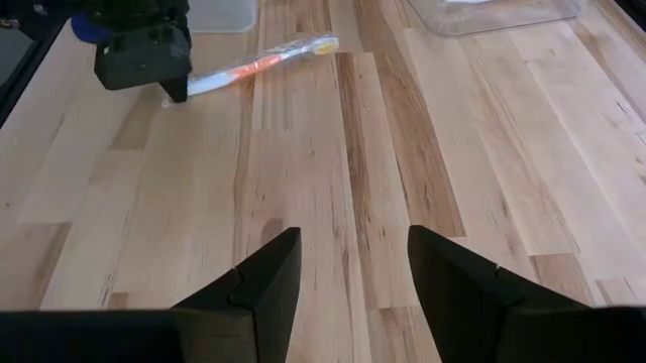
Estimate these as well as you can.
Looking at the pink-orange toothbrush at (257, 61) and the surface at (575, 178), the camera sits closer to the surface at (575, 178).
The camera is separated from the surface at (363, 91) by 34.3 centimetres.
The photo places the surface at (267, 110) at a depth of 32.2 centimetres.
